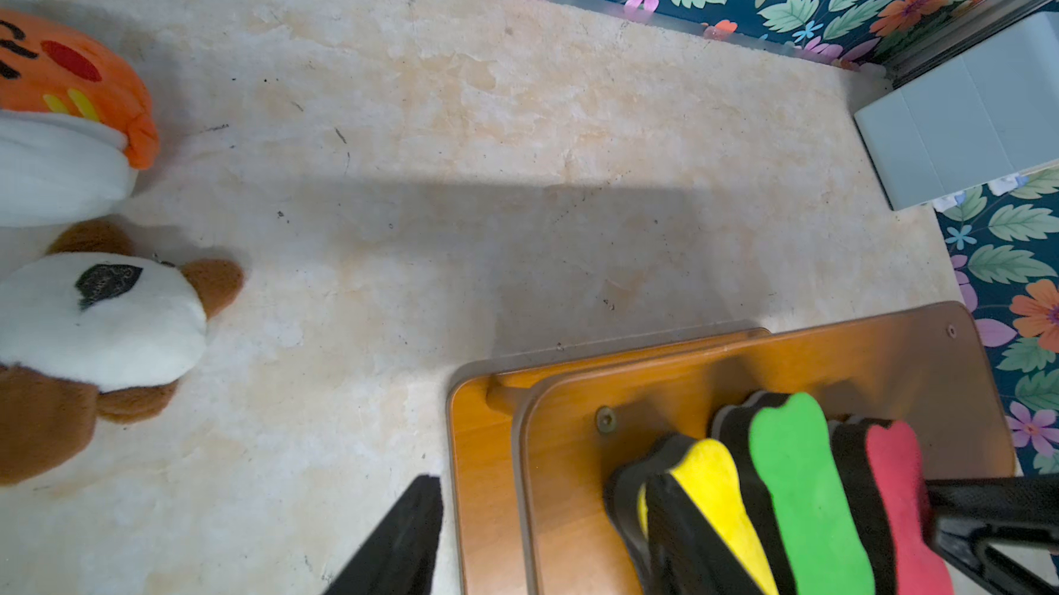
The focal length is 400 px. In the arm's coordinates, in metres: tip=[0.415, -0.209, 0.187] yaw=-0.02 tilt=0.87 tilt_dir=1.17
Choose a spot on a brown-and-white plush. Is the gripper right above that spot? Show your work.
Brown-and-white plush: at (104, 316)
Where the gripper would land: (514, 475)
Gap right in the image ≈ -0.152 m
Gap up in the image ≈ 0.054 m
Image right, in the arm's axes = (cos(yaw), sin(yaw)) = (cos(-0.02), sin(-0.02)) = (1.000, -0.020)
Image up, in the arm's axes = (-sin(yaw), cos(yaw)) = (0.020, 1.000)
Move = gap right × image right + gap up × image up = -0.152 × (1.000, -0.020) + 0.054 × (0.020, 1.000) = (-0.151, 0.057) m
New position = tip + move = (0.415, -0.209) + (-0.151, 0.057) = (0.264, -0.152) m
Distance to move = √((-0.151)² + 0.057²) = 0.161 m
Lined up (within 0.02 m)? 0.161 ≥ 0.02, so no
